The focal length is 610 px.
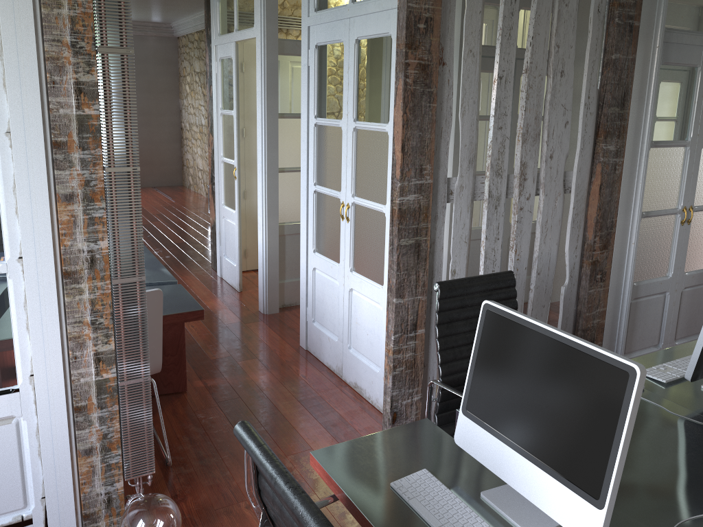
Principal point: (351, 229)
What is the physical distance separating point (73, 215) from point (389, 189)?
1.60 meters

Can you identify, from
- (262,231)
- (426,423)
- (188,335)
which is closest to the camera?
(426,423)

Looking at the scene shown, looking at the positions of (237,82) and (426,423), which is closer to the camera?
(426,423)

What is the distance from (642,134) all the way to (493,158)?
1.02m

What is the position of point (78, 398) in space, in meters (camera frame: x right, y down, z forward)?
(-0.99, 0.61, 2.20)

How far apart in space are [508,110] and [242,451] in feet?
6.96

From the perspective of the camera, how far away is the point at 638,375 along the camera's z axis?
1250 mm

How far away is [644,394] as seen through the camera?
85.3 inches

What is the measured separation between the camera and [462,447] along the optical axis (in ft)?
5.49

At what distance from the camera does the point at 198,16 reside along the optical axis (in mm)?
9628

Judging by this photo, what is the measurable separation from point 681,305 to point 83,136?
368 centimetres

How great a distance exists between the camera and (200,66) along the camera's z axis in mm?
10265

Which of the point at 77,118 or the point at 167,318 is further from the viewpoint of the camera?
the point at 167,318

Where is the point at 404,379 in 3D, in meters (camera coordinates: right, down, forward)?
(0.25, 0.70, 2.83)

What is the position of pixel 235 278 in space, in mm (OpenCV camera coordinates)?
(-1066, 447, 5569)

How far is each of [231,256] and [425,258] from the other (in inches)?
127

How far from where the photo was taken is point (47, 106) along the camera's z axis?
200 centimetres

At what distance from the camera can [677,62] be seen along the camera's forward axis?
3.43 m

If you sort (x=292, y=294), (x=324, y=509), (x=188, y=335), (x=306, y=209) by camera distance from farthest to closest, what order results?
1. (x=292, y=294)
2. (x=188, y=335)
3. (x=306, y=209)
4. (x=324, y=509)

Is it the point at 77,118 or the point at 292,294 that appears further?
the point at 292,294

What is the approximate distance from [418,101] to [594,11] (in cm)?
117

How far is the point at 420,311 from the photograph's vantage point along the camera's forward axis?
9.18 feet

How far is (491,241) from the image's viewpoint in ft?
9.81
